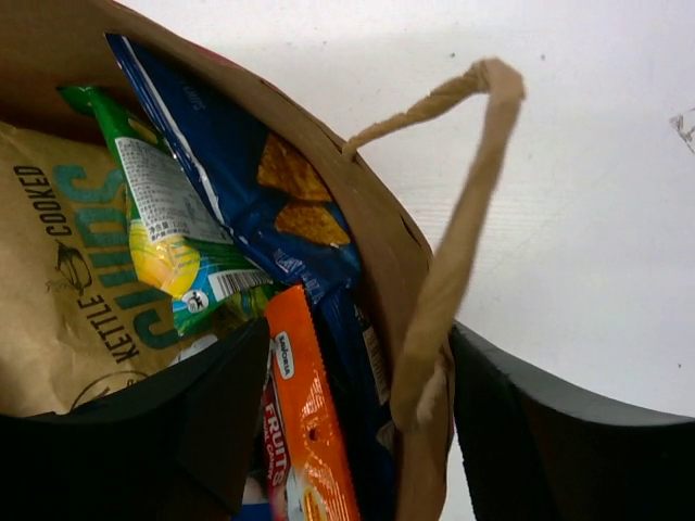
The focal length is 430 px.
Looking through the camera, the green packet at pixel (164, 217) is about 0.195 metres away.
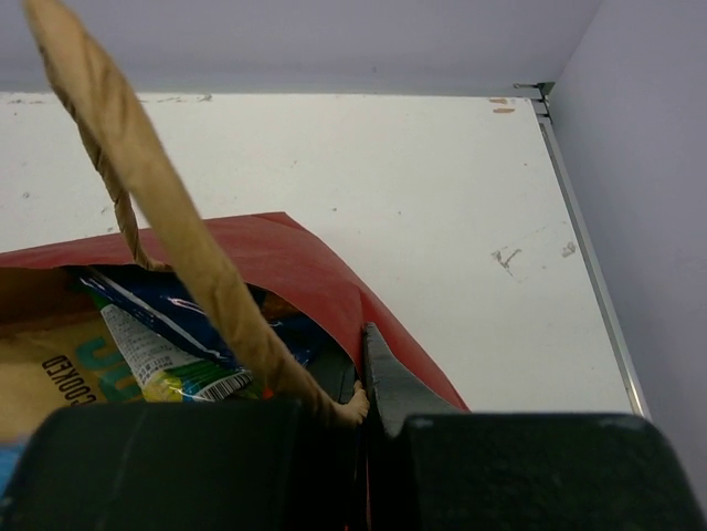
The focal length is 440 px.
Looking through the camera, the surface at (3, 208) is about 0.469 metres away.
